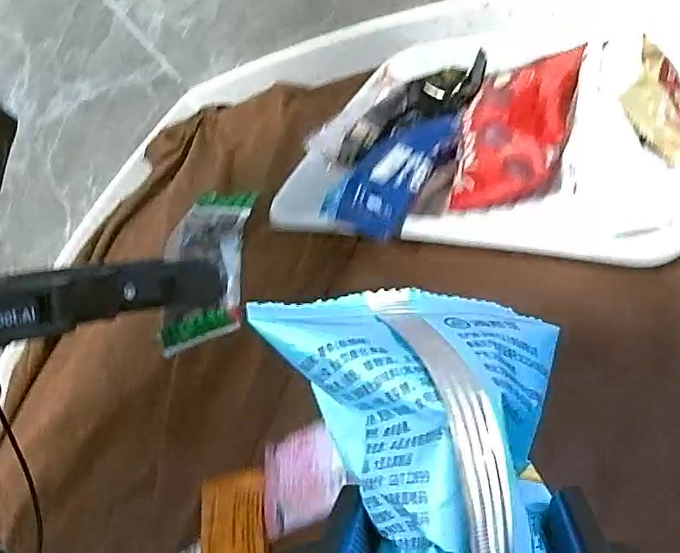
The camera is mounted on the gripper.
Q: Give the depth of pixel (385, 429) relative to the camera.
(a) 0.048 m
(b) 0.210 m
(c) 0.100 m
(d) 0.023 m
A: c
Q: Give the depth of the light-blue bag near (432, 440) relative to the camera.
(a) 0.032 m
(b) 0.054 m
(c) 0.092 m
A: c
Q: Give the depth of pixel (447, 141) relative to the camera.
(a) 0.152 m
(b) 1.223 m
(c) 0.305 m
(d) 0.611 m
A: c
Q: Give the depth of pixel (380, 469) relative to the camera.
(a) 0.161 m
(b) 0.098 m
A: b
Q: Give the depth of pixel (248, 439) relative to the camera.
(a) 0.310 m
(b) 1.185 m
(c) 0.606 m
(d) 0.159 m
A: a
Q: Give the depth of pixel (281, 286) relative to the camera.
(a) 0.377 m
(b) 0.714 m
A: a
